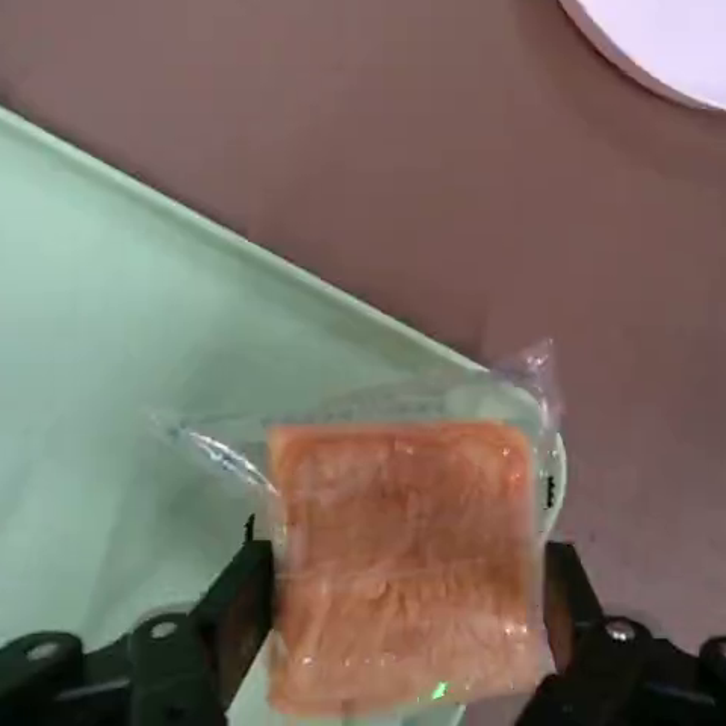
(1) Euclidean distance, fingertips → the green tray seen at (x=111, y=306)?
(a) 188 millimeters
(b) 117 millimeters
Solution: (b) 117 millimeters
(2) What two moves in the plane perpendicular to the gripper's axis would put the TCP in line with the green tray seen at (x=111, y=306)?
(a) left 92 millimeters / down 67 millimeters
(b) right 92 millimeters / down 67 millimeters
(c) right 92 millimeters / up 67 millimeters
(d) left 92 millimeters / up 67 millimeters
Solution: (d) left 92 millimeters / up 67 millimeters
